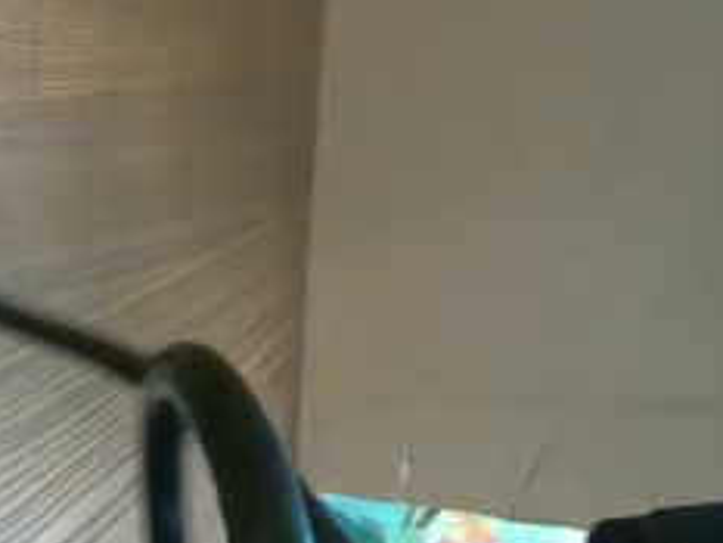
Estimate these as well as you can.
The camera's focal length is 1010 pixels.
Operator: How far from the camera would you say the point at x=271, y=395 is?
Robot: roughly 34.9 inches
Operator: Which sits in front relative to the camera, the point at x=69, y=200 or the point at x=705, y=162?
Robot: the point at x=69, y=200
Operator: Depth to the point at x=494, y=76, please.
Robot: roughly 34.7 inches
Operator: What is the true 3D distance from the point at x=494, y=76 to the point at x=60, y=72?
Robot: roughly 19.0 inches
